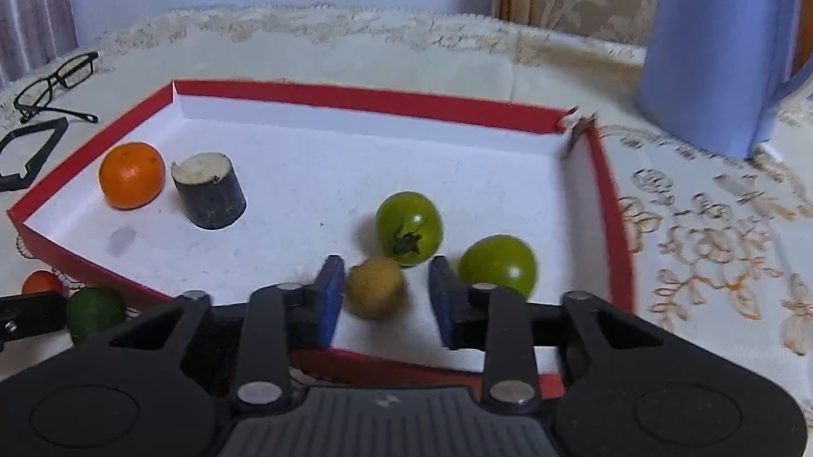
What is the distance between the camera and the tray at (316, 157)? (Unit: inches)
10.9 inches.
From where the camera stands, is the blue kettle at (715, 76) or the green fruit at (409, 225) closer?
The green fruit.
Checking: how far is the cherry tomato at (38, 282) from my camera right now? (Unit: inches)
6.0 inches.
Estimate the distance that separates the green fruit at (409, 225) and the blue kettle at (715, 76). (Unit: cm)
28.2 centimeters.
